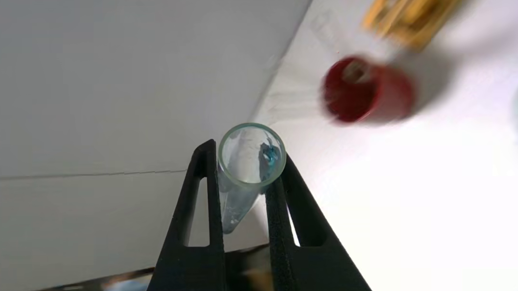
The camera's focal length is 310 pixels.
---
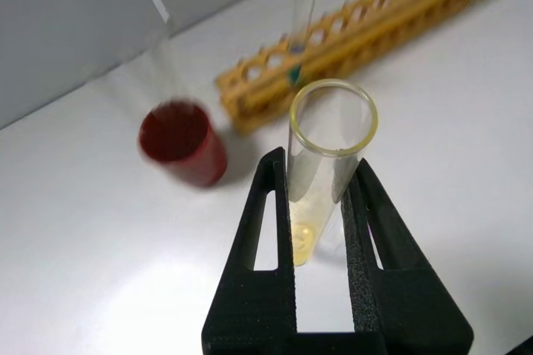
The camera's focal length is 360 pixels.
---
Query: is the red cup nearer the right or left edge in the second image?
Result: Left
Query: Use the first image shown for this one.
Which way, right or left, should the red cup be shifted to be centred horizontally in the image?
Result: Left
